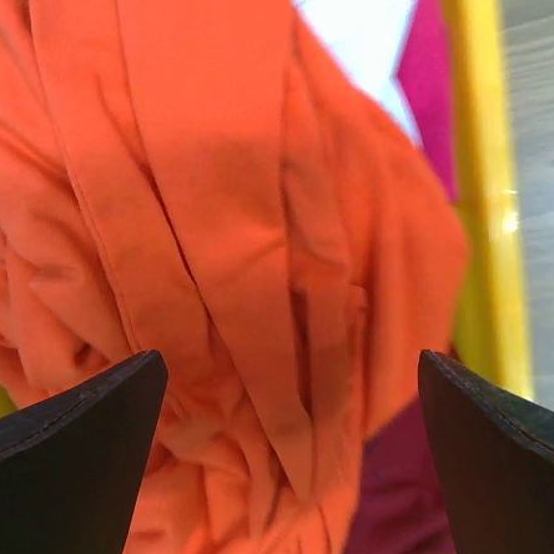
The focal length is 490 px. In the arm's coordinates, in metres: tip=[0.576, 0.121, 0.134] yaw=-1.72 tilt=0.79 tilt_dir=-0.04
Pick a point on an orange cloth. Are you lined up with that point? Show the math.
Orange cloth: at (176, 184)
Where the gripper would land if lowered straight down: (301, 343)
Error right in the image ~ -0.039 m
Error up in the image ~ 0.055 m
Image right, in the arm's axes = (cos(yaw), sin(yaw)) = (cos(-1.72), sin(-1.72)) = (-0.149, -0.989)
Image up, in the arm's axes = (-sin(yaw), cos(yaw)) = (0.989, -0.149)
Move = error right * image right + error up * image up = -0.039 * (-0.149, -0.989) + 0.055 * (0.989, -0.149) = (0.060, 0.030) m
Goal = tip + move = (0.576, 0.121) + (0.060, 0.030) = (0.636, 0.151) m
Length of the move = sqrt(0.060**2 + 0.030**2) = 0.067 m
Lined up (within 0.02 m)? 0.067 >= 0.02, so no
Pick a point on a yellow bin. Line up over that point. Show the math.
Yellow bin: at (493, 337)
Where the gripper would land if lowered straight down: (301, 343)
Error right in the image ~ 0.074 m
Error up in the image ~ -0.001 m
Image right, in the arm's axes = (cos(yaw), sin(yaw)) = (cos(-1.72), sin(-1.72)) = (-0.149, -0.989)
Image up, in the arm's axes = (-sin(yaw), cos(yaw)) = (0.989, -0.149)
Move = error right * image right + error up * image up = 0.074 * (-0.149, -0.989) + (-0.001) * (0.989, -0.149) = (-0.012, -0.073) m
Goal = tip + move = (0.576, 0.121) + (-0.012, -0.073) = (0.564, 0.048) m
Length of the move = sqrt((-0.012)**2 + (-0.073)**2) = 0.074 m
Lined up already (within 0.02 m)? 0.074 >= 0.02, so no
